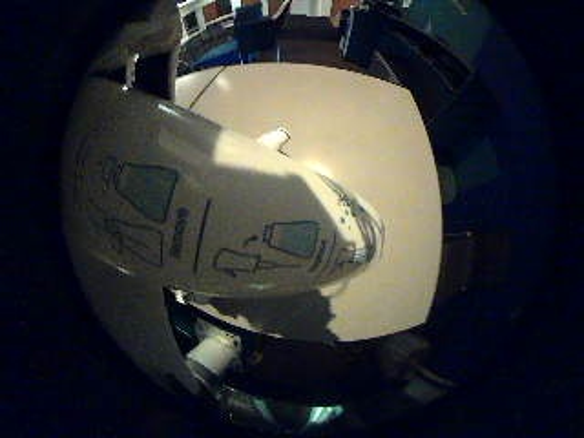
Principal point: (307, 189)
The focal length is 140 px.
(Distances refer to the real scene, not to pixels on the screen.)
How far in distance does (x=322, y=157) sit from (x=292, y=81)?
1.081 feet

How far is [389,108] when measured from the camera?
1.239 feet

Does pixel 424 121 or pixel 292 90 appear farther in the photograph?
pixel 424 121

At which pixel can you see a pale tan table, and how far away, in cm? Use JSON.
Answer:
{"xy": [375, 156], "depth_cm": 31.2}

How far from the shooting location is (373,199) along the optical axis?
276 mm

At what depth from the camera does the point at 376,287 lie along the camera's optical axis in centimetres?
21.6

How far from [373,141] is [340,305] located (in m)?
0.381

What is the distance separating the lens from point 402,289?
21.1cm

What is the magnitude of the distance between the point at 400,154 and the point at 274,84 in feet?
1.491

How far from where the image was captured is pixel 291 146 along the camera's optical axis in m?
0.313

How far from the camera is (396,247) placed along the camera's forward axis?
243 millimetres

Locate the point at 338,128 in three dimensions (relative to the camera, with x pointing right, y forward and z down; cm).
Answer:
(7.5, 33.5, -14.4)

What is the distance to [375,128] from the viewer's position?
342 mm

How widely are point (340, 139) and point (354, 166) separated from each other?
0.079m

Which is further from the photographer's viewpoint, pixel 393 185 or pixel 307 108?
pixel 307 108

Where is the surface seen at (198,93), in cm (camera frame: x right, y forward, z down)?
(-45.5, 38.6, -36.9)

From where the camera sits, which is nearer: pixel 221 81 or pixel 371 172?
pixel 371 172

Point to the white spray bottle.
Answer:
[210, 219]

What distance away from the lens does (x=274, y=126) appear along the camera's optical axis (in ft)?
1.082
